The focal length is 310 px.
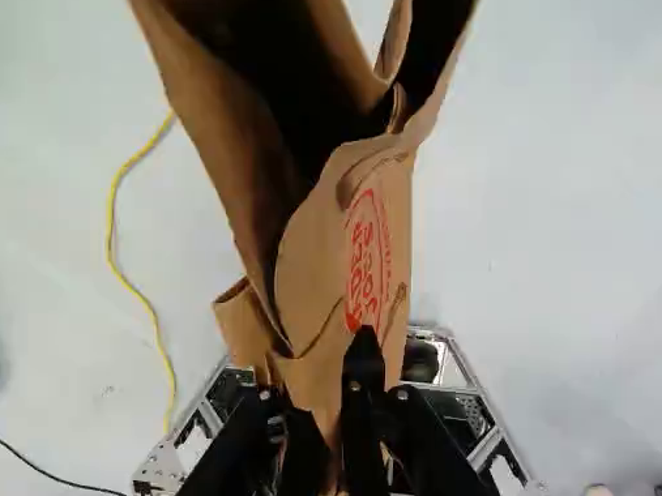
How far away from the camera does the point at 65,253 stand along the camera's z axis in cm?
92.1

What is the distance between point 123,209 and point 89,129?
0.218 meters

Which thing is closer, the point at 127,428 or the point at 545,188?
the point at 545,188

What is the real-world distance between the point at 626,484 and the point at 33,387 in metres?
2.071

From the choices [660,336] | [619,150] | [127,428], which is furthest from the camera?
[127,428]

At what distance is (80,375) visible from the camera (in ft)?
3.326

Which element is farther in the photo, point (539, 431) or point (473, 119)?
point (539, 431)

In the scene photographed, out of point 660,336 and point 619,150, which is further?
point 660,336

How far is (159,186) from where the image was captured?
2.805 feet

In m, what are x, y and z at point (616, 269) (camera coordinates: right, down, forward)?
(0.768, 0.058, 0.817)

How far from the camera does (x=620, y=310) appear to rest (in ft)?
2.757

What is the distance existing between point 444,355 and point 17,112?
1.314 m

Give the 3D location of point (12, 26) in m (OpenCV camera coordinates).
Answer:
(-0.818, -0.569, 0.789)

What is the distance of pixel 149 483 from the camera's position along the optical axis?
0.373m

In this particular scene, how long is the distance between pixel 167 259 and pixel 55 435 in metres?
0.867

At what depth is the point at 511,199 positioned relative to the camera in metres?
0.802

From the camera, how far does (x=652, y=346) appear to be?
0.855 m

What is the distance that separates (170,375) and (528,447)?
3.881ft

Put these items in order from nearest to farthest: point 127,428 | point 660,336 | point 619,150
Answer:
point 619,150, point 660,336, point 127,428

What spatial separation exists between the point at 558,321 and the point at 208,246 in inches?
40.02

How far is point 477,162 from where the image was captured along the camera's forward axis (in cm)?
78.7

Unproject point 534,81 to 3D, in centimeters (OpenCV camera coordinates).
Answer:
(47.4, -38.7, 73.5)

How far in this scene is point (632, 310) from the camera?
2.745ft
